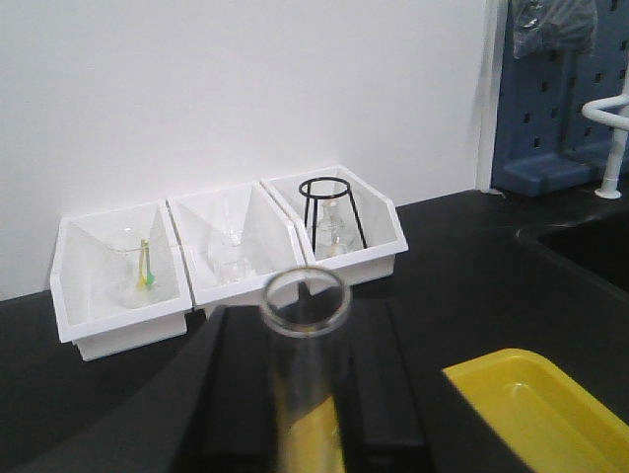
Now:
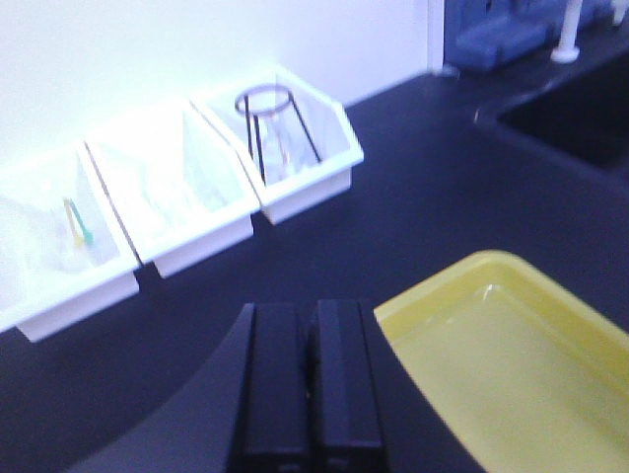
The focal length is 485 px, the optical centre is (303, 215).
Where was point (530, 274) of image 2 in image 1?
[557, 373]
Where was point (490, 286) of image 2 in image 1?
[519, 383]
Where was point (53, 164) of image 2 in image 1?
[136, 213]
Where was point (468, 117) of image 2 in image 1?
[510, 233]
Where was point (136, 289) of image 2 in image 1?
[184, 331]
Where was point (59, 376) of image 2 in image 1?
[101, 395]
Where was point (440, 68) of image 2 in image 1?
[487, 189]
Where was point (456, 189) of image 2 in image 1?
[493, 292]
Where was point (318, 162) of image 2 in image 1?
[365, 248]
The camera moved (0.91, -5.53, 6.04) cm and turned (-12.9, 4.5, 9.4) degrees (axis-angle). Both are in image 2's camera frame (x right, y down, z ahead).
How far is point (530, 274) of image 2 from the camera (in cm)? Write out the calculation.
In image 1: (557, 373)
Lens distortion: small
Corrected for the turn = (557, 373) rotated by (12.9, -4.5, -9.4) degrees = (514, 219)
Parallax in y = 219 − 274 = -55 px
Pixels from centre = 219 − 215 = 4 px
Depth = (focal length × move down − pixels from centre × move ahead) ÷ parallax = (485 × (-5.53) − 4 × 6.04) ÷ (-55) = (-2682.05 − 24.16) ÷ (-55) = -2706.21 ÷ (-55) = 49.2 cm
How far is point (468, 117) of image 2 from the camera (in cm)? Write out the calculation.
In image 1: (510, 233)
Lens distortion: small
Corrected for the turn = (510, 233) rotated by (12.9, -4.5, -9.4) degrees = (462, 93)
Parallax in y = 93 − 117 = -24 px
Pixels from centre = 93 − 215 = -122 px
Depth = (focal length × move down − pixels from centre × move ahead) ÷ parallax = (485 × (-5.53) − (-122) × 6.04) ÷ (-24) = (-2682.05 − (-736.88)) ÷ (-24) = -1945.17 ÷ (-24) = 81.0 cm
